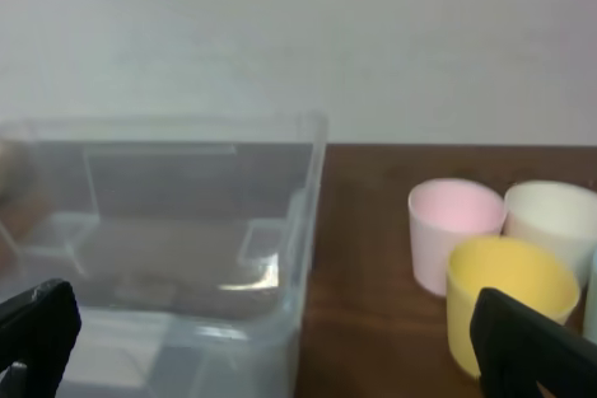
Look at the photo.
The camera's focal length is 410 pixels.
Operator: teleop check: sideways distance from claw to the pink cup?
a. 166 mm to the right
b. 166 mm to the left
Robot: a
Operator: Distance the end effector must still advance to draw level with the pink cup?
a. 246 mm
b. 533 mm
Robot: a
